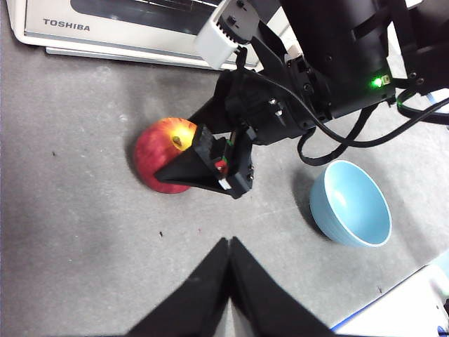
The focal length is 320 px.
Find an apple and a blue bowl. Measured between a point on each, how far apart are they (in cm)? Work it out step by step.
Apple: pixel (170, 135), depth ≈ 30.1 cm
Blue bowl: pixel (349, 210), depth ≈ 47.9 cm
Gap across the image ≈ 25.3 cm
Depth gap = 47.9 − 30.1 = 17.8 cm
Straight-line distance = √(gap across the image² + depth gap²) = √(25.3² + 17.8²) = 30.9 cm
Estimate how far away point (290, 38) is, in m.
0.444
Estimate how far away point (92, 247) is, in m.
0.282
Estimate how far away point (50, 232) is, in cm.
27.0
